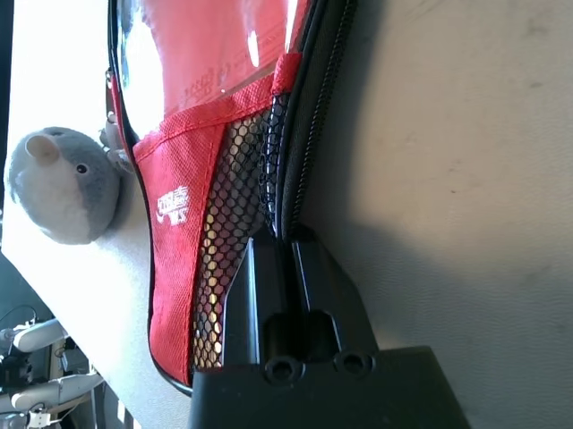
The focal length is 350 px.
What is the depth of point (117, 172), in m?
0.28
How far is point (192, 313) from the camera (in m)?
0.15
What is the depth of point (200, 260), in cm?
14.6
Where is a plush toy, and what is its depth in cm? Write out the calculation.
Pixel: (64, 185)
Edge pixels: (23, 137), (107, 227)
Size in pixels = sqrt((107 - 23)**2 + (227 - 137)**2) = 123 px
Real size ~ 8.6 cm
Depth = focal length * real size / size in pixels = 350 * 8.6 / 123 = 24.5 cm
